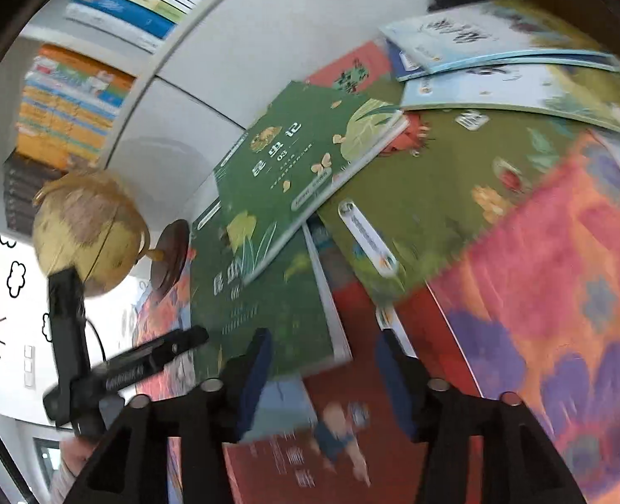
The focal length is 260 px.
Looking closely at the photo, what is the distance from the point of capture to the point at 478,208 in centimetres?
11.3

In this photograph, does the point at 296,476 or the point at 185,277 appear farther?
the point at 185,277

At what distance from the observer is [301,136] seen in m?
0.207

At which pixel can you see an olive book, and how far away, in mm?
(444, 191), 127 mm

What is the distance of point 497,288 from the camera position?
4.02 inches

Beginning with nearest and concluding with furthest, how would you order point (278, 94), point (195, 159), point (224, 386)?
point (224, 386)
point (278, 94)
point (195, 159)

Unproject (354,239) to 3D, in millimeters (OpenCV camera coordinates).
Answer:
(26, -7, 149)

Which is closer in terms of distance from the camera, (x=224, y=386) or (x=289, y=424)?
(x=224, y=386)

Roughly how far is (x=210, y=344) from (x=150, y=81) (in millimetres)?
326

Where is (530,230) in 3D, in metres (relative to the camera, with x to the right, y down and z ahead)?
(0.113, -0.013, 0.096)

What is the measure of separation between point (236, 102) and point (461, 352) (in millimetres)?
364

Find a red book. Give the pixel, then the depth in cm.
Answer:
[319, 453], 13.1 cm

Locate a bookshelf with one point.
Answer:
(69,99)

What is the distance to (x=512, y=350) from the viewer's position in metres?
0.088

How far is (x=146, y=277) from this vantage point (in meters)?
0.480

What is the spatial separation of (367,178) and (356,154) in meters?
0.017

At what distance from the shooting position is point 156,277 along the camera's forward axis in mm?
374

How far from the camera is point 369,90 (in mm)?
193

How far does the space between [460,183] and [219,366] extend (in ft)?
0.721

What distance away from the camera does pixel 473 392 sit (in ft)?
0.305
